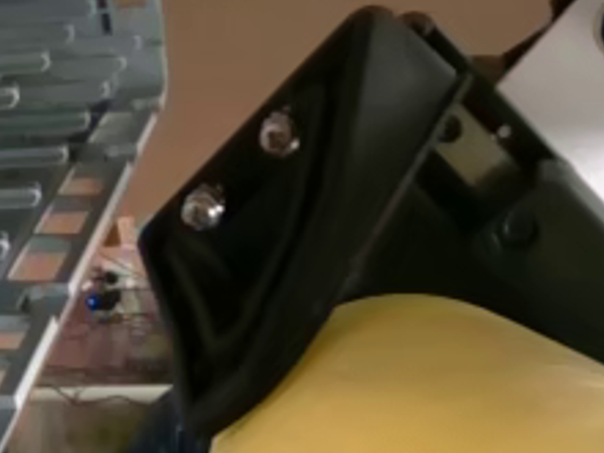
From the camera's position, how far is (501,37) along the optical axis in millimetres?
820

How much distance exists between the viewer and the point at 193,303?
0.141 metres

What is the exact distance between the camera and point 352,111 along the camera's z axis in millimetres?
135

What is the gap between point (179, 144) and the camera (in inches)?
33.35

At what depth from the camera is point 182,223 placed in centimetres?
15.8

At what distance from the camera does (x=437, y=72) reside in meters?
0.148

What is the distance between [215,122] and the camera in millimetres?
840

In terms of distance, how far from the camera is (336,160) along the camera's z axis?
0.427 ft
